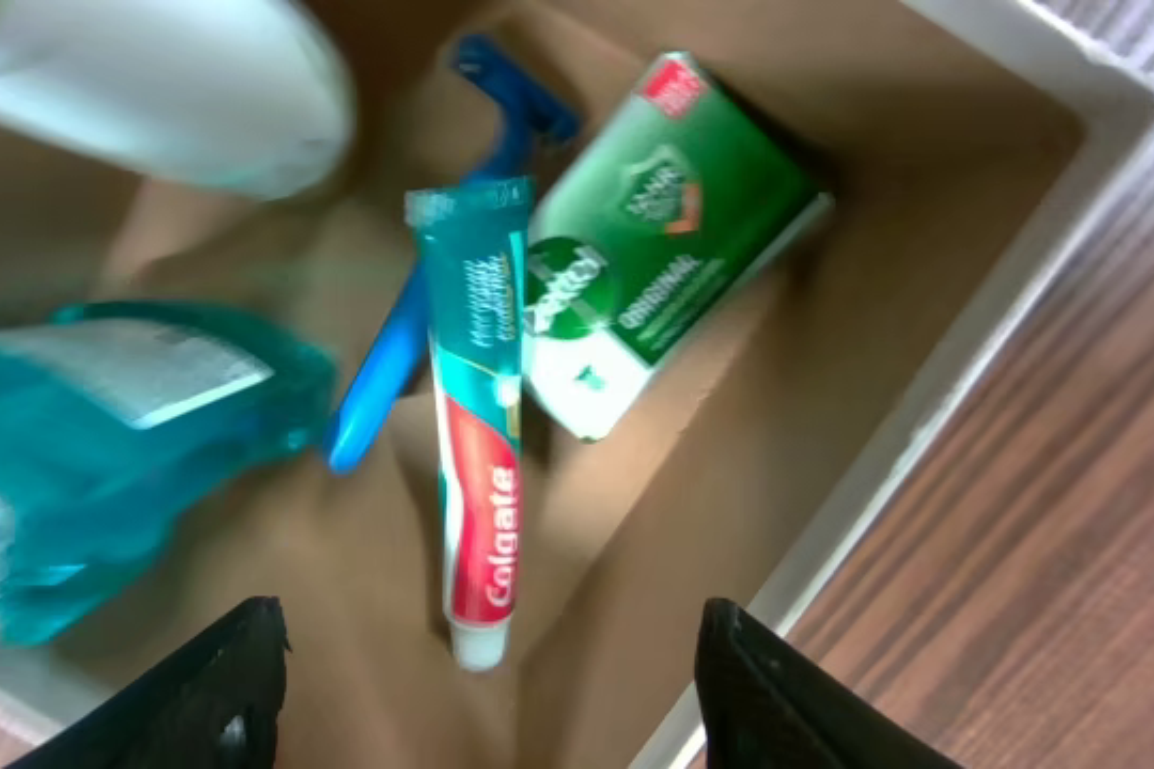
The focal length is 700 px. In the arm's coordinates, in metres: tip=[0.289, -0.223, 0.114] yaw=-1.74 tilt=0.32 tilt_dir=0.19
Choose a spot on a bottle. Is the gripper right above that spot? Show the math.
Bottle: at (20, 447)
Spot straight below the gripper: (537, 437)
Gap right in the picture ~ -0.066 m
Gap up in the picture ~ 0.024 m
Picture right, in the arm's axes = (cos(yaw), sin(yaw)) = (cos(-1.74), sin(-1.74)) = (-0.168, -0.986)
Picture up, in the arm's axes = (-sin(yaw), cos(yaw)) = (0.986, -0.168)
Move = gap right * picture right + gap up * picture up = -0.066 * (-0.168, -0.986) + 0.024 * (0.986, -0.168) = (0.035, 0.061) m
Goal = tip + move = (0.289, -0.223) + (0.035, 0.061) = (0.324, -0.162) m
Distance to move = sqrt(0.035**2 + 0.061**2) = 0.070 m
Lined up (within 0.02 m)? 0.070 >= 0.02, so no
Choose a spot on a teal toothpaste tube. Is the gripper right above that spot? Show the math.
Teal toothpaste tube: at (466, 221)
Spot straight below the gripper: (537, 437)
Gap right in the picture ~ -0.012 m
Gap up in the picture ~ 0.060 m
Picture right, in the arm's axes = (cos(yaw), sin(yaw)) = (cos(-1.74), sin(-1.74)) = (-0.168, -0.986)
Picture up, in the arm's axes = (-sin(yaw), cos(yaw)) = (0.986, -0.168)
Move = gap right * picture right + gap up * picture up = -0.012 * (-0.168, -0.986) + 0.060 * (0.986, -0.168) = (0.061, 0.002) m
Goal = tip + move = (0.289, -0.223) + (0.061, 0.002) = (0.350, -0.221) m
Distance to move = sqrt(0.061**2 + 0.002**2) = 0.061 m
Lined up (within 0.02 m)? 0.061 >= 0.02, so no
